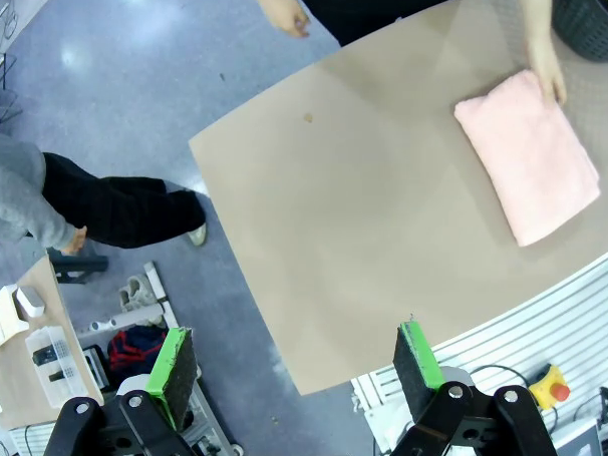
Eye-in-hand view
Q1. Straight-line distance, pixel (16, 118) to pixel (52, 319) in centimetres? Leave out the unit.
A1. 225.3

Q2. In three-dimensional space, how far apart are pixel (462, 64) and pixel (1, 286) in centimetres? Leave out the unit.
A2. 339.2

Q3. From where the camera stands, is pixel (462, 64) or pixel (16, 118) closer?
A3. pixel (462, 64)

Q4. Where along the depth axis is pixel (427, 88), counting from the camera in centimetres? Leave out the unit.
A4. 63.5

